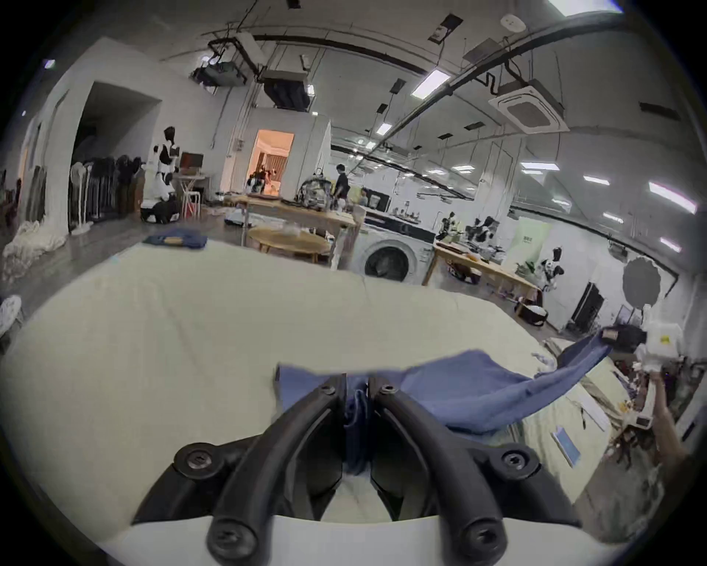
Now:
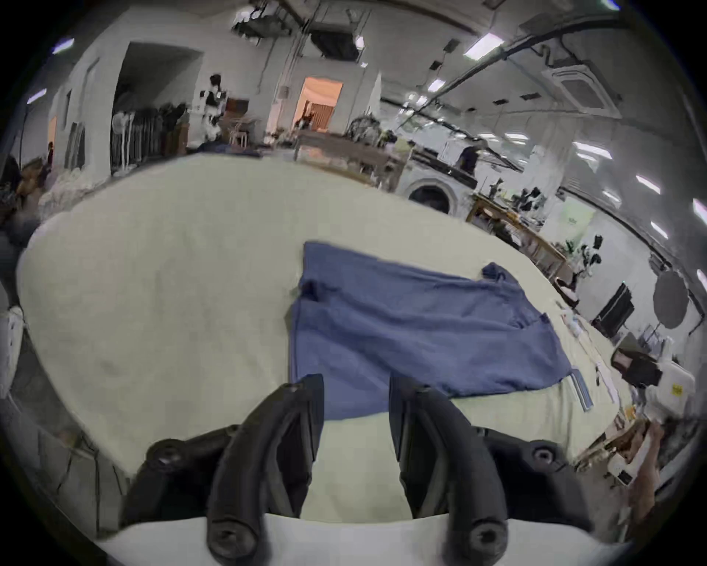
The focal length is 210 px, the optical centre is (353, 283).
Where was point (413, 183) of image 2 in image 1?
[369, 247]
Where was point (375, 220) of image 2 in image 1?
[334, 338]
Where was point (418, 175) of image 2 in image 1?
[374, 238]
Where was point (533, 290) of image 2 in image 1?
[509, 355]
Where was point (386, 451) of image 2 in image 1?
out of view
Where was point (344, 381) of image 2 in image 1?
out of view
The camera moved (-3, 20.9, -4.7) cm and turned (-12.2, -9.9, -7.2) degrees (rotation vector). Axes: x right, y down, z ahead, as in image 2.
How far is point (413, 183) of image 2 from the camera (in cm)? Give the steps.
Same point in image 1: (369, 247)
Lens distortion: too large to triangulate
Depth ≈ 142.0 cm
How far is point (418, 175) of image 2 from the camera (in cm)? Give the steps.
Same point in image 1: (374, 238)
Lens distortion: too large to triangulate
Depth ≈ 136.8 cm
